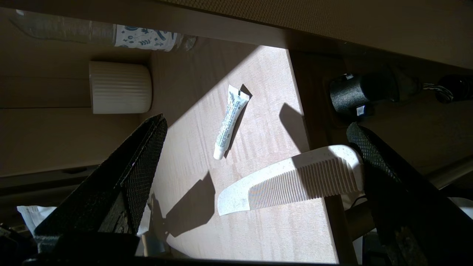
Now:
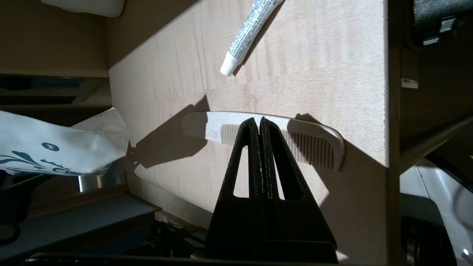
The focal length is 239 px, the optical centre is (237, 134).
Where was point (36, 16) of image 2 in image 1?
[89, 120]
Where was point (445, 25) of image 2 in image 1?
[359, 110]
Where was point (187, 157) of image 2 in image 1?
[202, 225]
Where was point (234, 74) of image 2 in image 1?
[225, 157]
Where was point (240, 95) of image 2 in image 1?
[231, 173]
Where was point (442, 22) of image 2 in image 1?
[357, 108]
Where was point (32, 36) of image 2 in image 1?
[86, 135]
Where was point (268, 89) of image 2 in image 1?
[247, 168]
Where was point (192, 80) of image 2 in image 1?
[199, 161]
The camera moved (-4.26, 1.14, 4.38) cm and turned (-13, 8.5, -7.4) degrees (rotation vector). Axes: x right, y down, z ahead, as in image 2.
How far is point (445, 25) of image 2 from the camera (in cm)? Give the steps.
Same point in image 1: (359, 110)
Lens distortion: too large to triangulate
Estimated depth ≈ 11.5 cm
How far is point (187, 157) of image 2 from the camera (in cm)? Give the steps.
Same point in image 1: (202, 225)
Lens distortion: small
With the camera's turn undone = (202, 225) rotated by (13, -8.5, 7.4) degrees = (160, 162)
Shift in x = 160 - 187 = -27 px
Pixels from centre = 160 - 237 = -77 px
Depth = (focal length · move right - pixels from centre · move ahead) / shift = (239 · (-4.26) - (-77) · 4.38) / (-27) = (-1018.14 - (-337.26)) / (-27) = -680.88 / (-27) = 25.2 cm
